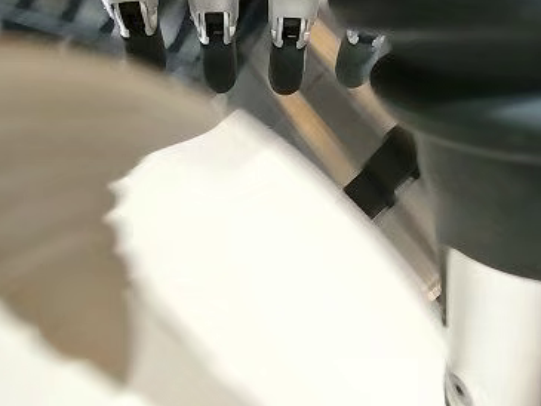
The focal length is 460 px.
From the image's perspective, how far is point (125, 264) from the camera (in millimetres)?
167

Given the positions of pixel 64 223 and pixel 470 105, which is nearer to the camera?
pixel 470 105

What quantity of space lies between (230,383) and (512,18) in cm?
14.5

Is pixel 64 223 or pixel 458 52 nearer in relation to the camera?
pixel 458 52

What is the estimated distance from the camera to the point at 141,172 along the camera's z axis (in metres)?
0.171

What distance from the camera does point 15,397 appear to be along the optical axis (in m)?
0.145

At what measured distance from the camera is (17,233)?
0.153 metres

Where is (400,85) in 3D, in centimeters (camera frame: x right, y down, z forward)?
(1.8, -1.7, 6.6)

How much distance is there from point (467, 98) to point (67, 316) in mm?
148

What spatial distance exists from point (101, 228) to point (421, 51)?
135mm

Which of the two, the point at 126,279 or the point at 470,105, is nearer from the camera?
the point at 470,105

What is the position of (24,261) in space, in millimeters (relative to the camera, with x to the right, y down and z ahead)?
(-84, 20, 154)

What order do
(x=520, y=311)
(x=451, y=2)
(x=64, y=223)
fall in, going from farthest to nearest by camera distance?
(x=64, y=223)
(x=520, y=311)
(x=451, y=2)

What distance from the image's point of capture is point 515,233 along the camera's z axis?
0.068 m

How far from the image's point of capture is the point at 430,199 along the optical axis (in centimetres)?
7.9

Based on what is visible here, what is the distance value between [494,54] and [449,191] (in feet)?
0.075

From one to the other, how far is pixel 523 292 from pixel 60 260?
14.1 cm

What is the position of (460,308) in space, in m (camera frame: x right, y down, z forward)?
(0.032, 0.018, 0.083)

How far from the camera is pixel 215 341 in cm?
16.7

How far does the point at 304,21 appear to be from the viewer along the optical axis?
0.567 ft

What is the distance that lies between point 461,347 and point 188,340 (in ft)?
0.339

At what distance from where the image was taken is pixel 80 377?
6.20 inches

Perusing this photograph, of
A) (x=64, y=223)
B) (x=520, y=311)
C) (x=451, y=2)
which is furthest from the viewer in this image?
(x=64, y=223)
